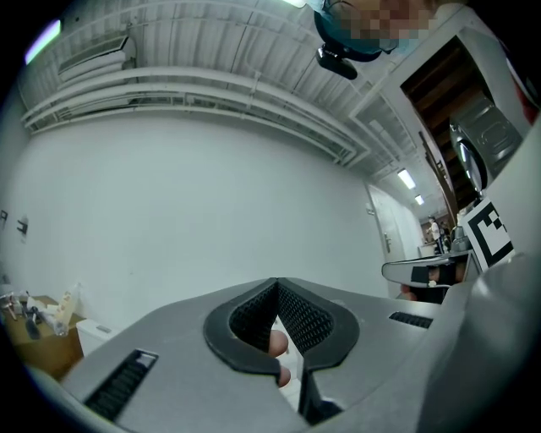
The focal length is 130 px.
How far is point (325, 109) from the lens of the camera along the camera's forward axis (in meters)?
1.294

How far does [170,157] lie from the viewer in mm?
823

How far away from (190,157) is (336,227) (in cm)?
152.8

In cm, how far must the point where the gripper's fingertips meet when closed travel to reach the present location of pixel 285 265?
84.3

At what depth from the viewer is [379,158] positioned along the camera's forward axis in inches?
69.39

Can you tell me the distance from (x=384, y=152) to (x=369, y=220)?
4.039 feet

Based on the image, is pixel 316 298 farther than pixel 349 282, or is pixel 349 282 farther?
pixel 349 282

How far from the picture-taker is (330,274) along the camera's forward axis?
3.340 ft

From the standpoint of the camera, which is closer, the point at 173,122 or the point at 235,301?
the point at 235,301

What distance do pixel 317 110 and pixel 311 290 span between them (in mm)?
1577

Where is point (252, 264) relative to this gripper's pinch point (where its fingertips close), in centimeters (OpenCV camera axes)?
(-13.2, 26.4, 69.4)

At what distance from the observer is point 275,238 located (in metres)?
0.937

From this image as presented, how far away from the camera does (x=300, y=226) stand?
1.074 m

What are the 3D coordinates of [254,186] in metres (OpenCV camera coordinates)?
(-0.141, -0.245, 1.031)

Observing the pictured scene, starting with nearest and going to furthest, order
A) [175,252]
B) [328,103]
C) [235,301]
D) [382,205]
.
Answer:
[235,301] → [175,252] → [328,103] → [382,205]

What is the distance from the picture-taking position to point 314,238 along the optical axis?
1.085 metres

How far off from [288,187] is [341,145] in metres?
1.223

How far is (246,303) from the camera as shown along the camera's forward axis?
0.070m

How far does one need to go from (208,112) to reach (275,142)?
793mm

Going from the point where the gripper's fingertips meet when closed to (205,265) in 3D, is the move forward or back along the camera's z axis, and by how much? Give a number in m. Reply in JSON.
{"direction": "forward", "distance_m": 0.580}

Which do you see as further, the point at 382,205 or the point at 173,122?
the point at 382,205

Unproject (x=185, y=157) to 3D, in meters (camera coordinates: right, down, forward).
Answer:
(-0.701, -0.479, 0.878)

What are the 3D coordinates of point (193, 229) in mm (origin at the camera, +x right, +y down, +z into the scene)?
(-495, 86, 736)

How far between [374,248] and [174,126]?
2799 millimetres

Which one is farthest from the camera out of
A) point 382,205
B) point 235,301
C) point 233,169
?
point 382,205

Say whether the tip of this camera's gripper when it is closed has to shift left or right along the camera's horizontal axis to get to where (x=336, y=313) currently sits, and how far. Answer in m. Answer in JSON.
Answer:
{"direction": "right", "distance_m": 0.027}

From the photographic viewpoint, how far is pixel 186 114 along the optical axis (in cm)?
103.0
